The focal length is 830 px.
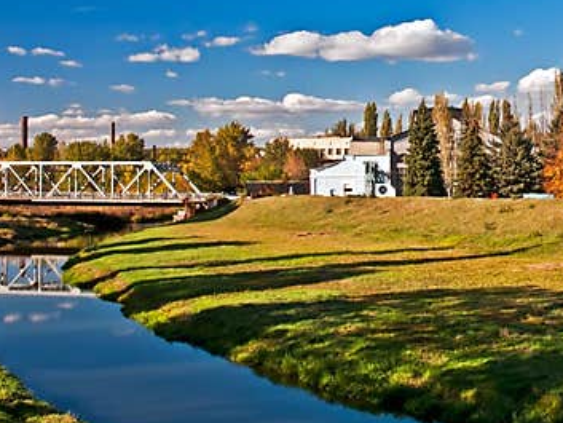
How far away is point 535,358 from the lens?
2258 centimetres

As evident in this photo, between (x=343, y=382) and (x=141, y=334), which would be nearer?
(x=343, y=382)

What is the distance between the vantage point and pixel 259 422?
2161 cm

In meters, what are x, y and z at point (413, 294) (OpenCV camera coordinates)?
(5.83, 3.63, 36.13)

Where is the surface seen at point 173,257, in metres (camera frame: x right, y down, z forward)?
(-7.16, 3.11, 59.08)

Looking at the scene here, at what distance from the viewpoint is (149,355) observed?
1220 inches

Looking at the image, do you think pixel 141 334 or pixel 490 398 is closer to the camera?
pixel 490 398

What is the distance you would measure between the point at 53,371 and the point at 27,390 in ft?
11.7

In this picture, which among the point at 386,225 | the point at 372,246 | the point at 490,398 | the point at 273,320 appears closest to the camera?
the point at 490,398

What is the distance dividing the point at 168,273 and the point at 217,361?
21.5m

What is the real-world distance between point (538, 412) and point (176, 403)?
1010 centimetres

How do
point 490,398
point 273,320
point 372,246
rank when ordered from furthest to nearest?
point 372,246, point 273,320, point 490,398

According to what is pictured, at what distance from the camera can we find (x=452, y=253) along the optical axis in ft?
184

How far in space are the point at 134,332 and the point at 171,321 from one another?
4.95 ft

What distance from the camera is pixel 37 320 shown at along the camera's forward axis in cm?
3956

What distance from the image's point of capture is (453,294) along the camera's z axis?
35453 mm

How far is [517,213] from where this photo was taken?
221 feet

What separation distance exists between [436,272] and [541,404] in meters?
25.2

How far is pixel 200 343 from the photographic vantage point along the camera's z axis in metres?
32.3

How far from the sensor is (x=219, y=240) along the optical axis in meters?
72.6

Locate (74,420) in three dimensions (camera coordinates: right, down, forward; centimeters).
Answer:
(-465, 479, 2046)

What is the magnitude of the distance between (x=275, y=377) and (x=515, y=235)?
39092mm

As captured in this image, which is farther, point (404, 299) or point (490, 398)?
point (404, 299)
